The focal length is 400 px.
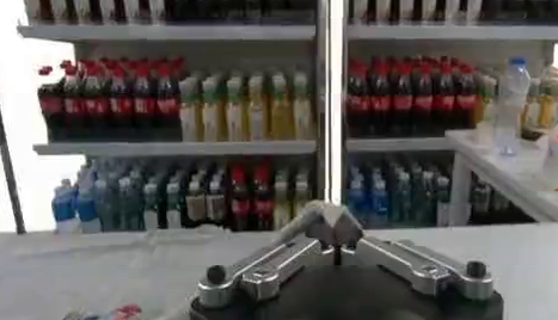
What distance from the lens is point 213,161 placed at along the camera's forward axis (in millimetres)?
1547

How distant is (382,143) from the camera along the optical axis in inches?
49.10

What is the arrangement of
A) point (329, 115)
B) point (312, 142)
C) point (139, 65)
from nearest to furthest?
point (329, 115) → point (312, 142) → point (139, 65)

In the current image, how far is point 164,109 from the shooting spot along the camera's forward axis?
1.283 m

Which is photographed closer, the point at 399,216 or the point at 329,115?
the point at 329,115

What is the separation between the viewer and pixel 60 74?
59.91 inches

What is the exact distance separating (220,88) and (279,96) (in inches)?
7.57

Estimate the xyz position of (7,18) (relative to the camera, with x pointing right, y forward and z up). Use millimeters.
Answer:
(-1199, 1871, 631)

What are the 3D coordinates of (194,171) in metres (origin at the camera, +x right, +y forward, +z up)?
(-0.306, 1.494, -0.041)

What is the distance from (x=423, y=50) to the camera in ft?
4.921

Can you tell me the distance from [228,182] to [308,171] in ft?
0.936

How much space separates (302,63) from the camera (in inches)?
62.17

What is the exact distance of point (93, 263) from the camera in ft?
1.656

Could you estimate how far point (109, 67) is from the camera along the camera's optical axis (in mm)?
1383

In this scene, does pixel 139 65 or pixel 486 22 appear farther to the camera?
pixel 139 65

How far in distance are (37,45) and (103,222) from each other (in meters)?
1.021

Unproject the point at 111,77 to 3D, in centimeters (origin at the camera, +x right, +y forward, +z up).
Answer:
(-52.4, 130.2, 26.3)

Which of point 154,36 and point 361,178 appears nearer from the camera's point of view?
point 154,36

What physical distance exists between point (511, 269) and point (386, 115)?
0.874 metres

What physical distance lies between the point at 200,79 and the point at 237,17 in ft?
0.785

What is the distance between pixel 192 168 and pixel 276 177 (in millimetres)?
333

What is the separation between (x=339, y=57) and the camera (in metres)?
1.098

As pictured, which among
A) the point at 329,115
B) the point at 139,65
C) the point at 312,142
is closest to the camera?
the point at 329,115
